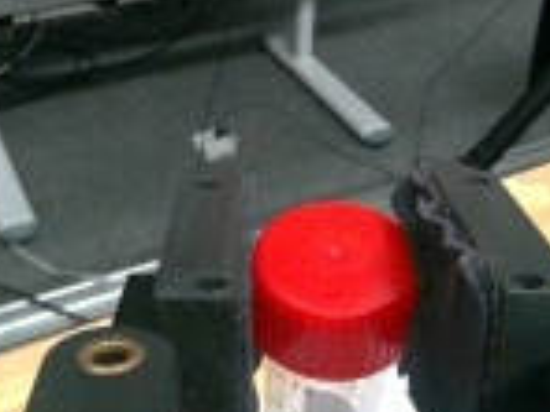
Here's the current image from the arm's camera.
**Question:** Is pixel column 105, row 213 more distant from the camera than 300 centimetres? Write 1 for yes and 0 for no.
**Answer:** 0

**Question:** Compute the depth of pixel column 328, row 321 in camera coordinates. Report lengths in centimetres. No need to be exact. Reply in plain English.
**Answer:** Relative to the camera, pixel column 328, row 321 sits at a depth of 9 centimetres.

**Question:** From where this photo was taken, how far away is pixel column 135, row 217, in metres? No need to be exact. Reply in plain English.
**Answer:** From the viewpoint of this photo, pixel column 135, row 217 is 1.46 metres away.

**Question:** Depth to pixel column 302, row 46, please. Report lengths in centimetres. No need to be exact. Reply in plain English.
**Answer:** From the lens, pixel column 302, row 46 is about 185 centimetres away.

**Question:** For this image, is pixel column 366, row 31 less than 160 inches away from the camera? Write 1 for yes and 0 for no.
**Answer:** 1

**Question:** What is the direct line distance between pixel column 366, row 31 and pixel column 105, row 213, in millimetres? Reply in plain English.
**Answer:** The estimated distance from pixel column 105, row 213 to pixel column 366, row 31 is 961 millimetres.

